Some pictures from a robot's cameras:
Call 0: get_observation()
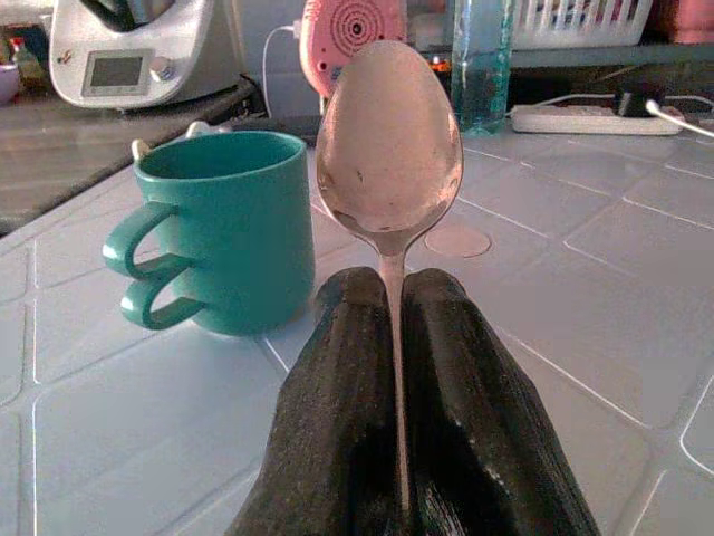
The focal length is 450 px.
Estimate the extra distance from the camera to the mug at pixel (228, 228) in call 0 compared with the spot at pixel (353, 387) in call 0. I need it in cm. Close to 13 cm.
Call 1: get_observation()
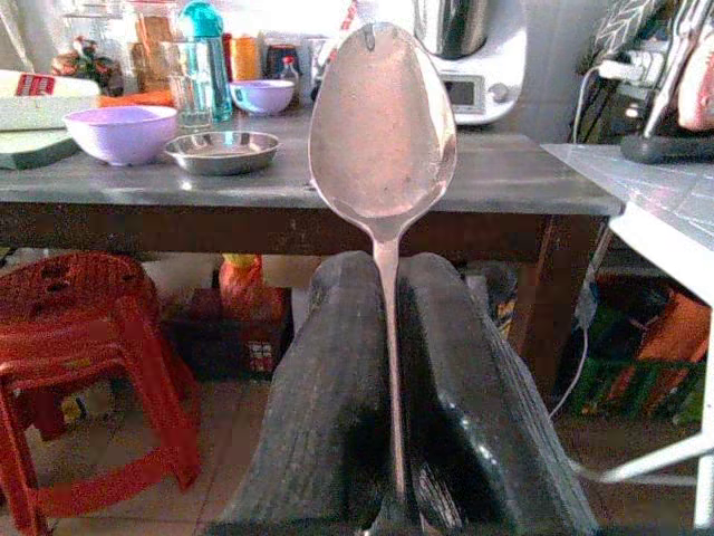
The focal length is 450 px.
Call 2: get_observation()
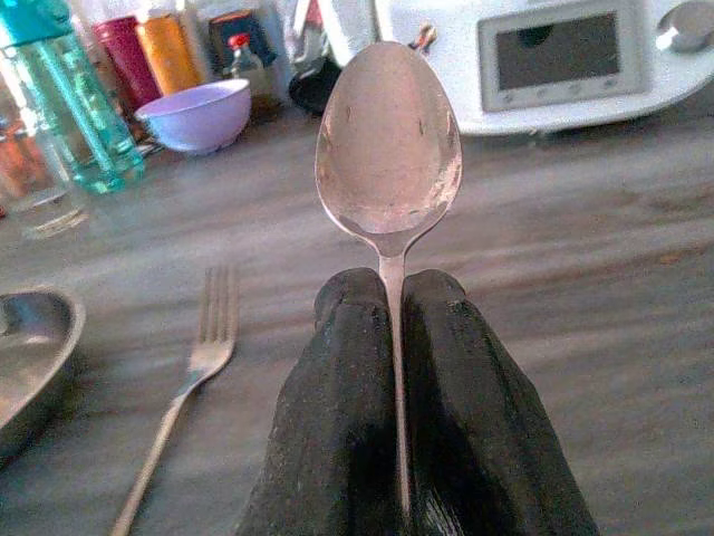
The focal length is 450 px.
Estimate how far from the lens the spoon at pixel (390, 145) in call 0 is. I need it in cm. Depth: 12 cm.
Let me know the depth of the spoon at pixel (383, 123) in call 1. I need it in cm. Looks like 12 cm.
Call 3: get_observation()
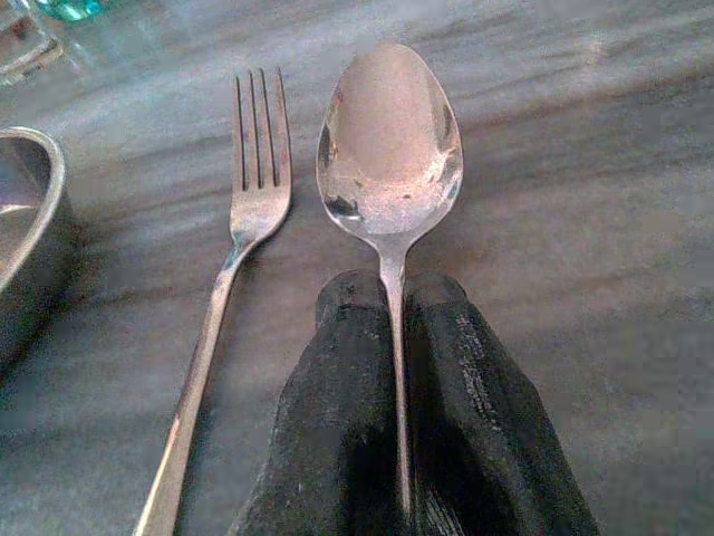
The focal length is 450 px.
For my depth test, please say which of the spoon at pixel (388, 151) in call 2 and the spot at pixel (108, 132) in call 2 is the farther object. The more distant is the spot at pixel (108, 132) in call 2.
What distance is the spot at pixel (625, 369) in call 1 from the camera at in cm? The spot at pixel (625, 369) in call 1 sits about 102 cm away.
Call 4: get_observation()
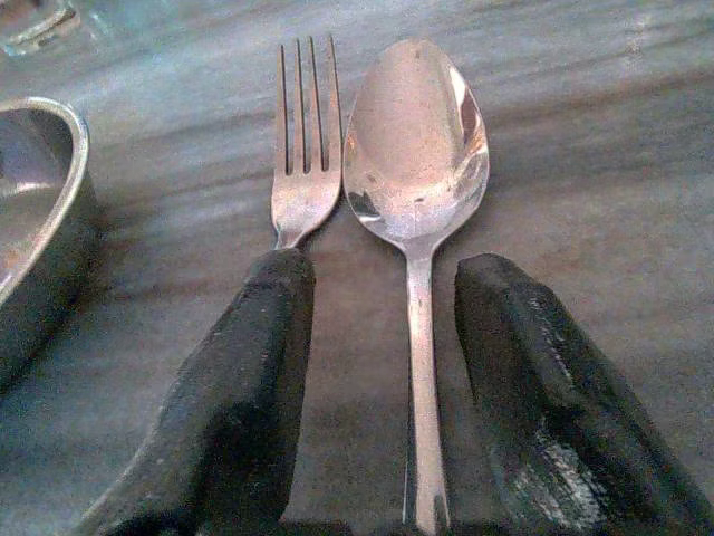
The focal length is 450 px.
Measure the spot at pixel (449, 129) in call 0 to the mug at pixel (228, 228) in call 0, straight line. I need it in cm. roughly 10 cm
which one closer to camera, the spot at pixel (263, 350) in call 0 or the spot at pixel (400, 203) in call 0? It's the spot at pixel (400, 203) in call 0.
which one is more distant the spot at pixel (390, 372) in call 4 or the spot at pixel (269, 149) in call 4 the spot at pixel (269, 149) in call 4
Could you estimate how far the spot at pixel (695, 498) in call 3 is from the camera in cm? Estimated at 7 cm.
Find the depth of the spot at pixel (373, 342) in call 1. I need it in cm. Roughly 7 cm from the viewpoint.
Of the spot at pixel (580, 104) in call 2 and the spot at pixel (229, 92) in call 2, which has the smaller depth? The spot at pixel (580, 104) in call 2 is closer.
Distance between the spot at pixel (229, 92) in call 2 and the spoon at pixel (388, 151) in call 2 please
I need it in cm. My estimate is 50 cm.
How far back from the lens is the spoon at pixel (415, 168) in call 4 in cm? The depth is 13 cm.
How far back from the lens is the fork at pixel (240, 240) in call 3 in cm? Around 13 cm.
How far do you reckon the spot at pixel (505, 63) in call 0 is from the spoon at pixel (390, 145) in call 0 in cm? Roughly 45 cm.
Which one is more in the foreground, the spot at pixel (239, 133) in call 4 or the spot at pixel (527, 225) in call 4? The spot at pixel (527, 225) in call 4.
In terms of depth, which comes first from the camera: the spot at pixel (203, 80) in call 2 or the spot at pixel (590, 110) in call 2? I'd say the spot at pixel (590, 110) in call 2.
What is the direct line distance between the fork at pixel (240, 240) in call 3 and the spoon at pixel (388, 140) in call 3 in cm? Roughly 5 cm.
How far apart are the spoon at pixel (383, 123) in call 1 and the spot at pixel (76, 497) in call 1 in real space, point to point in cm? 103 cm
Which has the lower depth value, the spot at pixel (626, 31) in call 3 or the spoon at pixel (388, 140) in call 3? The spoon at pixel (388, 140) in call 3 is closer to the camera.
